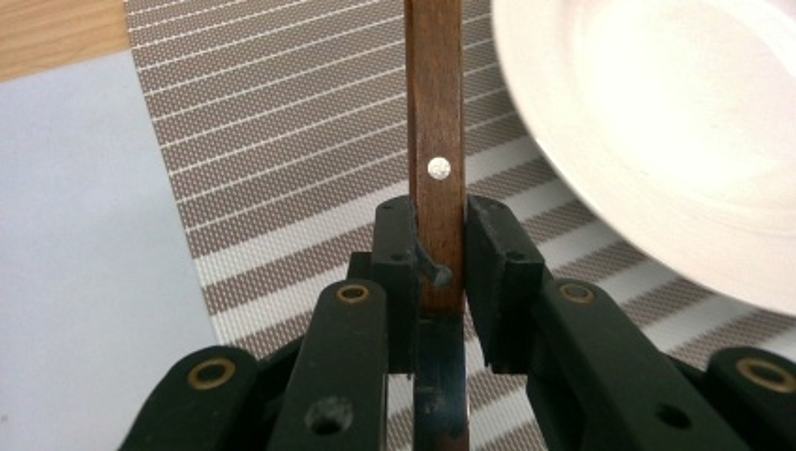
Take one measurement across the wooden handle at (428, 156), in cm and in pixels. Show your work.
Actual size: about 1.2 cm
Opposite edges: (409, 157), (462, 156)
Apparent size = sqrt((462 - 409)^2 + (157 - 156)^2) = 53 px
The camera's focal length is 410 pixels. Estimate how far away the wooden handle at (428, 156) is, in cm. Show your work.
Depth = focal length * actual size / apparent size = 410 * 1.2 / 53 = 9.3 cm
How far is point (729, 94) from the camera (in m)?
0.18
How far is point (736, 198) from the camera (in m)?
0.17
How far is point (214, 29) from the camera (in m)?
0.18
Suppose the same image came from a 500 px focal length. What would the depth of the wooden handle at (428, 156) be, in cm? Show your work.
Depth = focal length * actual size / apparent size = 500 * 1.2 / 53 = 11.3 cm
